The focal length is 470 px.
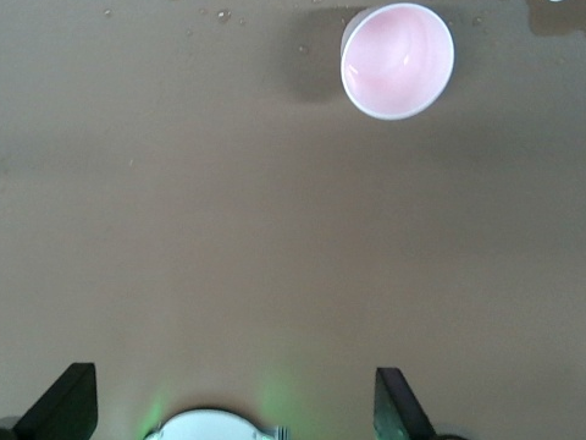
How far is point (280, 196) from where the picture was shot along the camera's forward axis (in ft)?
1.543

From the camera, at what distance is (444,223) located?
490 millimetres

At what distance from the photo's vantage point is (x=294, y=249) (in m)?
0.503

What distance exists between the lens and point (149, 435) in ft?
2.156

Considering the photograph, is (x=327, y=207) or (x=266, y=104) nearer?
(x=266, y=104)

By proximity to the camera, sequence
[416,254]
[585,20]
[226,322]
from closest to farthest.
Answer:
[585,20], [416,254], [226,322]

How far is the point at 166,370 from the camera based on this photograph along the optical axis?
591 mm

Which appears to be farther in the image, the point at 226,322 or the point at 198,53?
the point at 226,322

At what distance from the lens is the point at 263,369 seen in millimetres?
592

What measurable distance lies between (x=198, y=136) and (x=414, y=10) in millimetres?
213

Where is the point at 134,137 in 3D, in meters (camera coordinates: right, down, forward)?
(-0.148, -0.077, 0.435)

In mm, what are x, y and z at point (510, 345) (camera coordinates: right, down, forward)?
(258, 149, 576)

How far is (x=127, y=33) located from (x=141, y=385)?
435 millimetres

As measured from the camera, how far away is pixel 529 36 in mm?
401

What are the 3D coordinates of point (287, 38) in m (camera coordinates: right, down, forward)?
(-0.005, -0.153, 0.396)

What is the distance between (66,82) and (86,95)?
0.020 m

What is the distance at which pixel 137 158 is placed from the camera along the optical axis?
0.445 metres

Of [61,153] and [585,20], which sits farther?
[61,153]

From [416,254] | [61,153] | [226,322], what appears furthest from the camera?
[226,322]

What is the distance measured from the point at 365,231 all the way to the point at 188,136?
0.663 feet

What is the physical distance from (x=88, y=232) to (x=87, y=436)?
37.8 cm

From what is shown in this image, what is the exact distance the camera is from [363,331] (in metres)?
0.562

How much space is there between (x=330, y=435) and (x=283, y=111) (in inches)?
18.18
